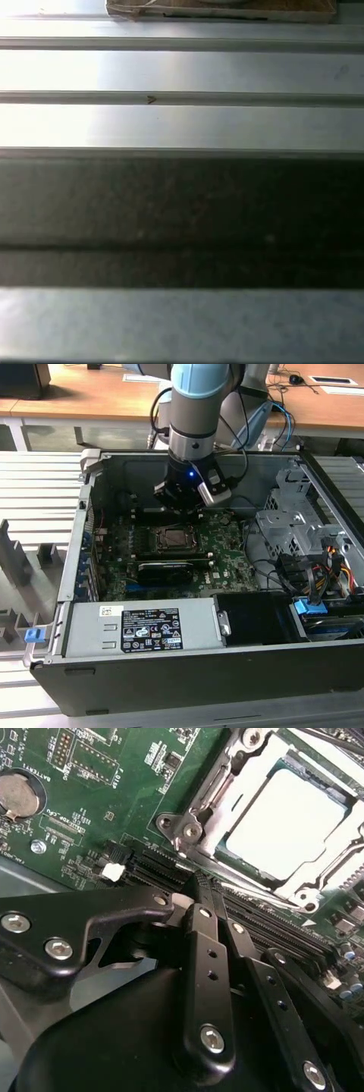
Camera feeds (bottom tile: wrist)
Is the separation between the point at x=76, y=812 and the camera under 230 mm? yes
How much more remote from the camera is the point at x=328, y=879 than the point at x=243, y=961? Roughly is fine. Reply in plain English. Depth difference is 53 mm.
Would the point at x=135, y=934 be farther from the viewpoint than the point at x=122, y=789? no
Which of the two, the green board at x=91, y=796 or the point at x=293, y=1055, is further from the camera? Reply in plain English. The green board at x=91, y=796 is further away.
Would you say the point at x=279, y=1065 or the cpu at x=285, y=822 is farther from the camera? Reply in plain English. The cpu at x=285, y=822 is the farther one.
what is distance between the green board at x=91, y=796 and the cpu at x=285, y=822
Roughly is fine. Reply in plain English. ~91 mm
Say how far the point at x=122, y=789 is from the point at x=293, y=1055. Roughly is fine. Reply in plain English. It comes to 126 mm.
